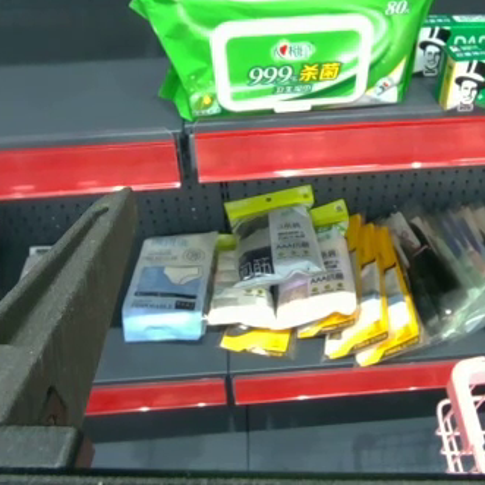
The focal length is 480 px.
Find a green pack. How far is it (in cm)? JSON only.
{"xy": [287, 32], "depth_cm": 32.6}
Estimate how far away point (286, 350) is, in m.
0.678
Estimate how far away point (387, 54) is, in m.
0.348
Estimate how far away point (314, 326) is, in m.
0.676
